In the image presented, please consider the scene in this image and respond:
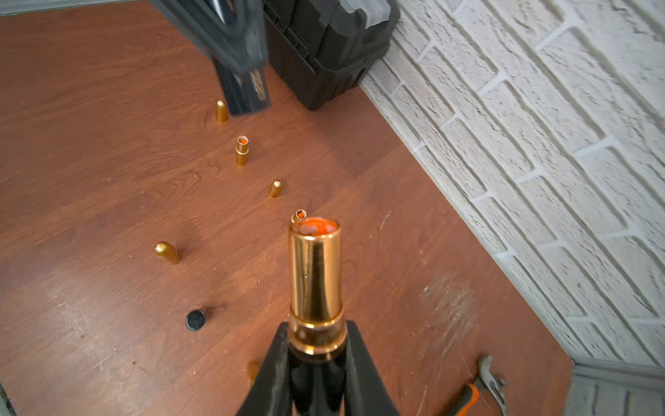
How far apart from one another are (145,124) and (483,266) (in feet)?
2.31

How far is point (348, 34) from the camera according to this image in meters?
0.36

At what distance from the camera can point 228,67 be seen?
95mm

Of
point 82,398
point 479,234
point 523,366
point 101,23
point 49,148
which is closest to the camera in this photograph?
point 82,398

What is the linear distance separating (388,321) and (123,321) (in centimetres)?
38.1

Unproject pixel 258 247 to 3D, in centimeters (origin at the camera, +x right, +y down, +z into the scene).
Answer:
(-10.0, 6.2, 37.0)

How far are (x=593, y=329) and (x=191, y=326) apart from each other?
0.77 meters

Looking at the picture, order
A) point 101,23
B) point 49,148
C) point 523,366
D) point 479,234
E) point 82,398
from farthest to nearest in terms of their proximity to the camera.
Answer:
point 479,234
point 523,366
point 101,23
point 49,148
point 82,398

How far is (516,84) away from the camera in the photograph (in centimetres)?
39.9

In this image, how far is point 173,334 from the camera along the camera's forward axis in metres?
0.30

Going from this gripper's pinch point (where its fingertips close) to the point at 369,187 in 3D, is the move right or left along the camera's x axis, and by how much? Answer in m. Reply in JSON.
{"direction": "right", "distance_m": 0.097}

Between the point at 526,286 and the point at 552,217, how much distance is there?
195mm

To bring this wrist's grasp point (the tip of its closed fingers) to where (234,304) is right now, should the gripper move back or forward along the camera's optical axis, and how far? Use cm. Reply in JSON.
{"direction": "forward", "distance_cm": 23.8}

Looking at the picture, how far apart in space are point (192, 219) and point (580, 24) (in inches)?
23.96

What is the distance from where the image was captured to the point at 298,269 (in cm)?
6.7

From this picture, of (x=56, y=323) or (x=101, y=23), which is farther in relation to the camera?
(x=101, y=23)

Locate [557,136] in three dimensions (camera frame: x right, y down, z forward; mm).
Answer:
(398, -107, 392)

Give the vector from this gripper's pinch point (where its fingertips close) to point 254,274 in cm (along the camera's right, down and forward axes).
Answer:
(-10.4, 4.8, 25.9)

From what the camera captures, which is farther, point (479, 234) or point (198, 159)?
point (479, 234)

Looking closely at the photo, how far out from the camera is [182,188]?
0.36 m

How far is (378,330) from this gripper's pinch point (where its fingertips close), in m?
0.34

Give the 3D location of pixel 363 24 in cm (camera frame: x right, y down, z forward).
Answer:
(6.6, -26.8, 37.1)

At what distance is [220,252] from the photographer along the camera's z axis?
1.144ft

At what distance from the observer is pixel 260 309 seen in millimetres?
342

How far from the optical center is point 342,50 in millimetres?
376

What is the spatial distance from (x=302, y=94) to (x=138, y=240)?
369 millimetres

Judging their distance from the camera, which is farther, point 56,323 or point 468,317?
point 468,317
